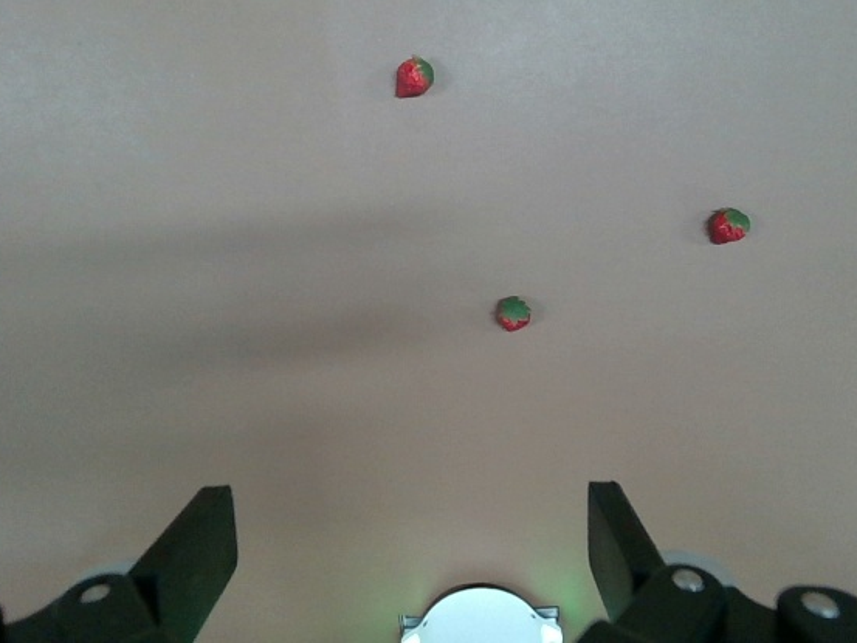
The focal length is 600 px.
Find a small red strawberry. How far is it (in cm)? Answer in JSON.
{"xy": [414, 76], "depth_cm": 53.4}
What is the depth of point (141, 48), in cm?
54.5
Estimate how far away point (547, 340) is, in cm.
62.0
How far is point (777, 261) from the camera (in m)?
0.596
